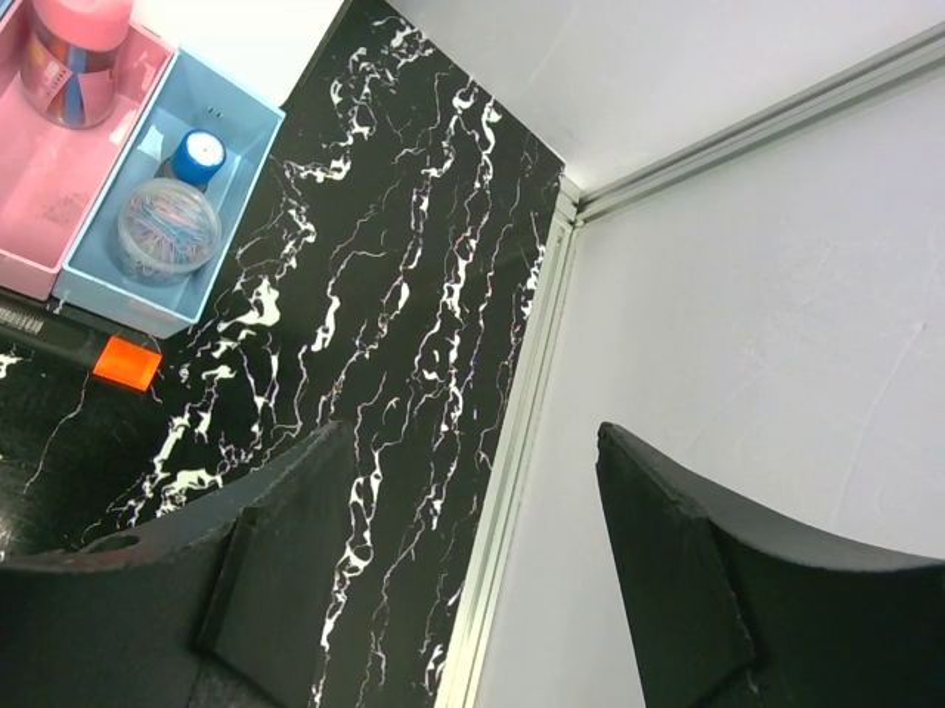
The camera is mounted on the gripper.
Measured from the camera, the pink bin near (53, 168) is 37.4 centimeters away.
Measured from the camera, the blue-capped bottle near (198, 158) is 37.0 centimeters away.
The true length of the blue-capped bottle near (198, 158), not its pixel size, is 3.9 centimeters.
